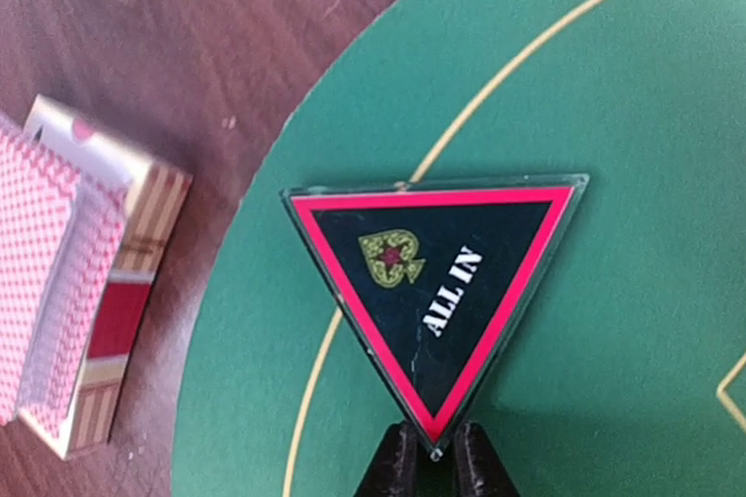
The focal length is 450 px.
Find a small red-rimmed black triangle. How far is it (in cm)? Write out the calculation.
Position in the image: (435, 279)
Edge pixels: (435, 184), (449, 430)
Apparent size = √((449 − 435)² + (430 − 184)²) = 246 px
True size ≈ 5.3 cm
Depth = focal length × true size / apparent size = 450 × 5.3 / 246 = 9.7 cm
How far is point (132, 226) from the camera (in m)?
0.095
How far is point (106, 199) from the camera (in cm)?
9.0
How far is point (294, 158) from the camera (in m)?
0.110
